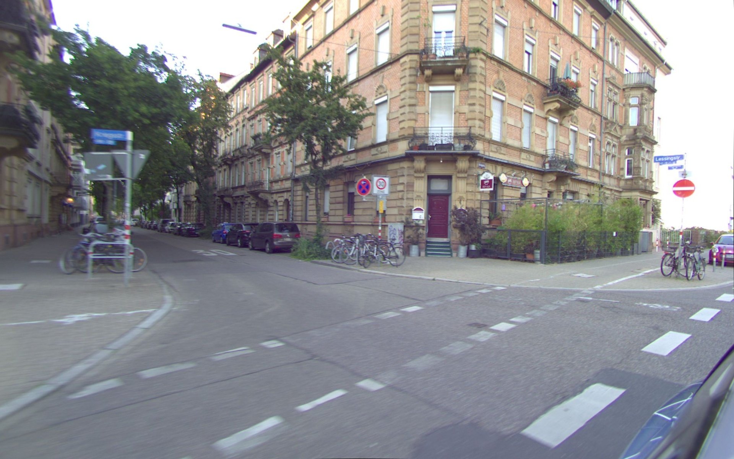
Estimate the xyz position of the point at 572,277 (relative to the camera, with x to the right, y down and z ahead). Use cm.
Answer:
(628, 149, 1130)

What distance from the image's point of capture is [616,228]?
19060mm

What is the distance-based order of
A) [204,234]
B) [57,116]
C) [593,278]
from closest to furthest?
[593,278], [57,116], [204,234]

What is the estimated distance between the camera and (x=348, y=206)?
72.1ft

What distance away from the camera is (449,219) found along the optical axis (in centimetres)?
1772

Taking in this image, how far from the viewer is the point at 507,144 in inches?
721

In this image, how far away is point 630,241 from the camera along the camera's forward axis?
20.1 meters

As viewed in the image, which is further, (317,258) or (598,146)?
(598,146)

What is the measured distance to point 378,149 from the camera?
18936 mm

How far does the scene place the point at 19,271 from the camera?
10.5 meters

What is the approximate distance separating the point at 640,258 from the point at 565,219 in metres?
5.18

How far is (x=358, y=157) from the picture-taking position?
20566 millimetres

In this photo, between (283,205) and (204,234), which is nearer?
(283,205)

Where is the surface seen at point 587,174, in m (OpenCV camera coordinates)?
(14.31, -3.07, 24.11)

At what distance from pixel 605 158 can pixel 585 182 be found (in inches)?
157

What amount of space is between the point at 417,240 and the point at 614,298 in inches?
364

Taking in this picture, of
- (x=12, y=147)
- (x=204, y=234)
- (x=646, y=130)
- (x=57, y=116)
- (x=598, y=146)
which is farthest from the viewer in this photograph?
(x=204, y=234)

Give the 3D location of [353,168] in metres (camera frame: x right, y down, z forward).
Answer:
(-0.45, -2.99, 20.81)

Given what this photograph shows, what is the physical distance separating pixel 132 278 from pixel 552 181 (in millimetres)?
20651

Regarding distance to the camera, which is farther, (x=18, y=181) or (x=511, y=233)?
(x=18, y=181)

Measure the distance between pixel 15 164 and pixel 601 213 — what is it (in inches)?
1105

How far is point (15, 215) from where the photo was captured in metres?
18.2

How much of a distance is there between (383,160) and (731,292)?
510 inches
